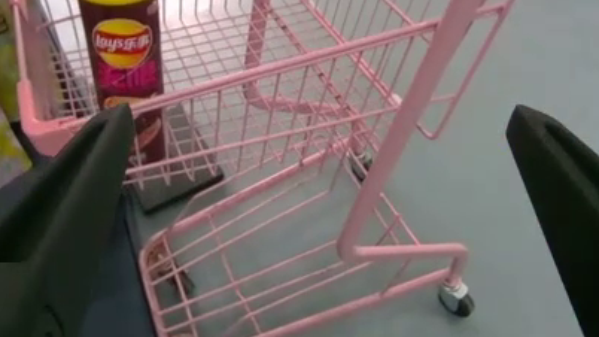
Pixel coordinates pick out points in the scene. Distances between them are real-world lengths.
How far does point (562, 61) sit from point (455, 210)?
0.73 meters

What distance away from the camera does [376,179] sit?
0.61 m

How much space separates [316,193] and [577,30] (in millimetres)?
1139

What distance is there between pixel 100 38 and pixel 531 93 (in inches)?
55.03

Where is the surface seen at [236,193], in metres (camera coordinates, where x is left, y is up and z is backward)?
(0.159, -0.061, -1.236)

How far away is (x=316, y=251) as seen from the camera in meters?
1.12

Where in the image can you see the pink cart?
[461, 33]

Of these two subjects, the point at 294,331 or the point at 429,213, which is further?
the point at 429,213

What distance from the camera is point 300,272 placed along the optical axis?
110.6cm

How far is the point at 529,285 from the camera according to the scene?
3.650 ft

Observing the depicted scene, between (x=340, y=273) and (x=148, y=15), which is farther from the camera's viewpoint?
(x=340, y=273)

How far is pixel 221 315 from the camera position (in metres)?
1.02

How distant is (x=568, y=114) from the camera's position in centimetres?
145.5

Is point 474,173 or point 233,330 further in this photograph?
point 474,173

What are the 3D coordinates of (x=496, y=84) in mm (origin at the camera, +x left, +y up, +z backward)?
(-596, 256, -1514)

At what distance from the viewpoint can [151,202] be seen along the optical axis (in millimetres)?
1187

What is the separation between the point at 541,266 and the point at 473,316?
213 millimetres

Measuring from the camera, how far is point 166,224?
3.874 ft
